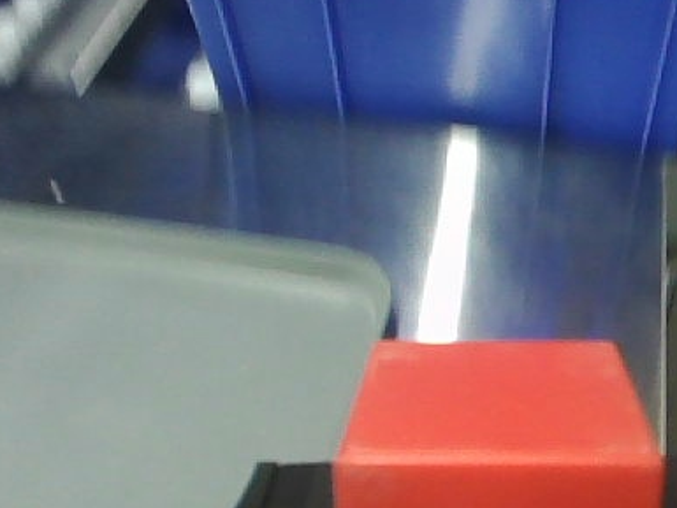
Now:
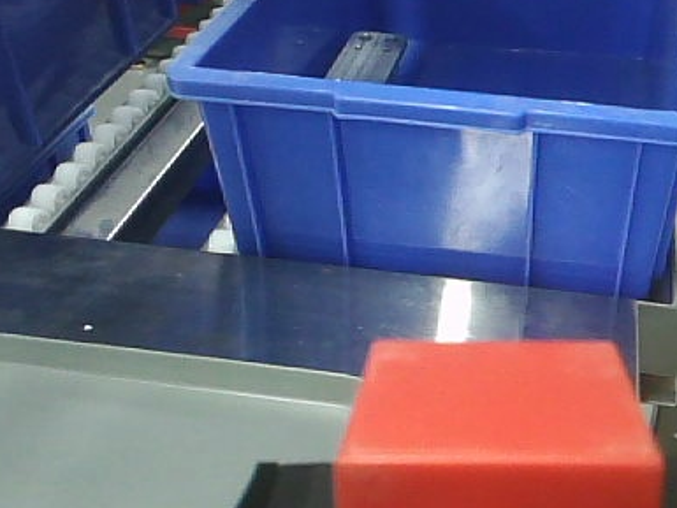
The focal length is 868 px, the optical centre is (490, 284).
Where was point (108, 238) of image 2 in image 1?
[73, 74]
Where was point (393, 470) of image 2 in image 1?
moved
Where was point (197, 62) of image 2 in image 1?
out of view
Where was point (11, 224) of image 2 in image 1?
out of view
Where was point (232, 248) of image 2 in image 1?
[214, 98]
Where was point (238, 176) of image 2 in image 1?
[212, 11]
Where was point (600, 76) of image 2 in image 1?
out of view
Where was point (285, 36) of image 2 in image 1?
out of view
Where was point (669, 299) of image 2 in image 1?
out of view
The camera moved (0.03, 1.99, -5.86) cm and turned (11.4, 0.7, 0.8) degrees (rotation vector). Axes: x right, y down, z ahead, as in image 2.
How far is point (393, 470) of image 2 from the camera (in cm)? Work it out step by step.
Match in image 1: it moved, so can't triangulate
Estimated depth ≈ 8.4 cm
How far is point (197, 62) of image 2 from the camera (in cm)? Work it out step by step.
Match in image 1: out of view, so can't triangulate
Estimated depth ≈ 57.5 cm
